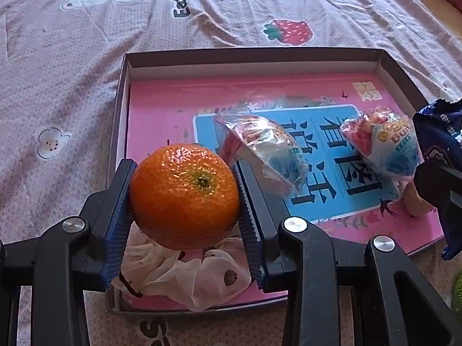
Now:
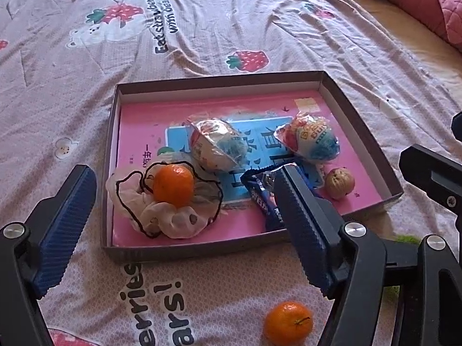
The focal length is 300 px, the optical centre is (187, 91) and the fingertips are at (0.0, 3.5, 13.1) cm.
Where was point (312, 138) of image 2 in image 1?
[392, 142]
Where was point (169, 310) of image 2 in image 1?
out of view
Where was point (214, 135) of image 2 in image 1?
[262, 146]
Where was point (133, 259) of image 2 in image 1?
[153, 316]
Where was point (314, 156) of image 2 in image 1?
[390, 167]
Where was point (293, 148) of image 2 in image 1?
[364, 151]
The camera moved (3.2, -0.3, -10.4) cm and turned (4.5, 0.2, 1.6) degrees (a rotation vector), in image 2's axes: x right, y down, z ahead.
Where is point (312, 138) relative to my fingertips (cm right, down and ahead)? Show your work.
Same point in image 1: (392, 142)
Lens distortion: too large to triangulate
Estimated depth: about 29.2 cm
Right of the camera: about 13.0 cm
Down from the camera: about 5.0 cm
From the fingertips = (right, down, depth) - fingertips = (13.0, 5.0, 29.2) - (0.0, 3.5, 13.1) = (13.0, 1.5, 16.1) cm
Would the fingertips close on that exact spot? no
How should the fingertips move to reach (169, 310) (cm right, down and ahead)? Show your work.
Same point in image 1: out of view, so can't triangulate
Estimated depth: about 19.9 cm
Right of the camera: about -1.5 cm
Down from the camera: about 18.2 cm
From the fingertips = (right, down, depth) - fingertips = (-1.5, 18.2, 19.9) - (0.0, 3.5, 13.1) = (-1.5, 14.7, 6.8) cm
Would the fingertips close on that exact spot? no
